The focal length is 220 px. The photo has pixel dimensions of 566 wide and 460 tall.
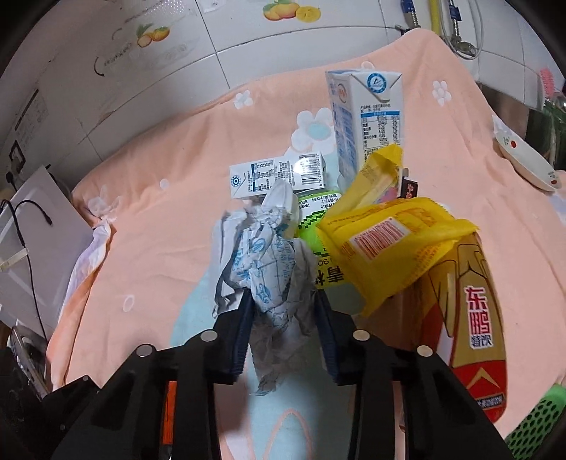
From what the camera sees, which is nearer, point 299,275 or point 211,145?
point 299,275

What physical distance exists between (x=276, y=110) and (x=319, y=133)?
0.282 feet

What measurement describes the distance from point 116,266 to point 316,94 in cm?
45.6

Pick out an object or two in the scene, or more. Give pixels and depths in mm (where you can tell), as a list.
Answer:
- yellow wrapper [389,243]: 116 mm
- white dish [523,159]

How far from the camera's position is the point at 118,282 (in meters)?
0.271

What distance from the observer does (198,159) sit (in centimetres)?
35.9

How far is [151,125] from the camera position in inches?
12.68

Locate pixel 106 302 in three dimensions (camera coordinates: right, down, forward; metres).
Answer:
(-0.278, 0.098, 0.249)

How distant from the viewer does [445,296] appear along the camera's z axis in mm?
96

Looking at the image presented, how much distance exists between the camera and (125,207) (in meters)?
0.396

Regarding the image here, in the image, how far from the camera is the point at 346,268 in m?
0.129

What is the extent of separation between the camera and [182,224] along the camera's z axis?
12.28 inches

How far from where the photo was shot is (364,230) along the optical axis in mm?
128

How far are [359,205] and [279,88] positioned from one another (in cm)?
28.5

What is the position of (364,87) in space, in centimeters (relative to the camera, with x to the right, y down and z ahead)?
(5.3, -9.8, 10.7)

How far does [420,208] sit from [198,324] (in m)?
0.216

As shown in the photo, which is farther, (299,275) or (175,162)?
(175,162)
